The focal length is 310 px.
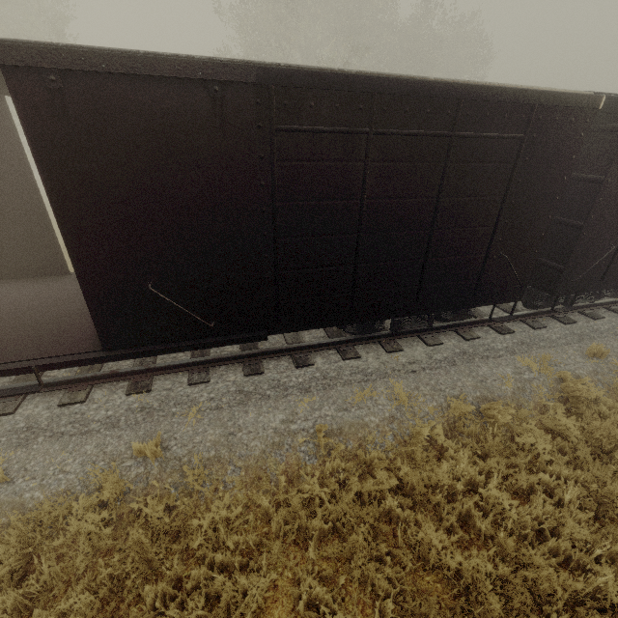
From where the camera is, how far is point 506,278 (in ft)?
20.5

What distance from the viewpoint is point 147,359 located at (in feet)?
20.8

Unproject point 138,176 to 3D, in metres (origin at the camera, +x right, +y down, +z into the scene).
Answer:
(-2.03, -1.58, 3.67)

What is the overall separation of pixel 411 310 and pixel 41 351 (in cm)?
611

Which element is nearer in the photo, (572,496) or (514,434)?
(572,496)

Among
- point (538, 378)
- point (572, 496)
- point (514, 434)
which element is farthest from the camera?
point (538, 378)

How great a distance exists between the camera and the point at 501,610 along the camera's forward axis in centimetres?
334

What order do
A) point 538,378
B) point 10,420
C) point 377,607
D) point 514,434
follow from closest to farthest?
point 377,607, point 10,420, point 514,434, point 538,378

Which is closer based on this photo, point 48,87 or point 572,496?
point 48,87

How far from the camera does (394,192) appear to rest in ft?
15.4

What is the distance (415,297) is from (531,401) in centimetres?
317

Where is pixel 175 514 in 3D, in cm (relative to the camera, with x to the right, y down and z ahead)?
(-177, 271, 408)

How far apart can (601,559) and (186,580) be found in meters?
5.26

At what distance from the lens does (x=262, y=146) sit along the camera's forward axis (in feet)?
12.8

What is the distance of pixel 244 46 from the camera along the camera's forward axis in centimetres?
2097

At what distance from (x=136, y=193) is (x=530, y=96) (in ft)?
18.6

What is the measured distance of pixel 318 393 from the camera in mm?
5898

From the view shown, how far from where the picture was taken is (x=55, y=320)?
17.4 feet

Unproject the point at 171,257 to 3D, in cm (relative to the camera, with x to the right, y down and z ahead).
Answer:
(-187, -70, 421)

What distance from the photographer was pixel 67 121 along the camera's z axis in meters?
3.27

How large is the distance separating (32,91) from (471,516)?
7.31 metres

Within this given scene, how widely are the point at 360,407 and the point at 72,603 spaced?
14.6 ft

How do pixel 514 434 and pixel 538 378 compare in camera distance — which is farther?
pixel 538 378
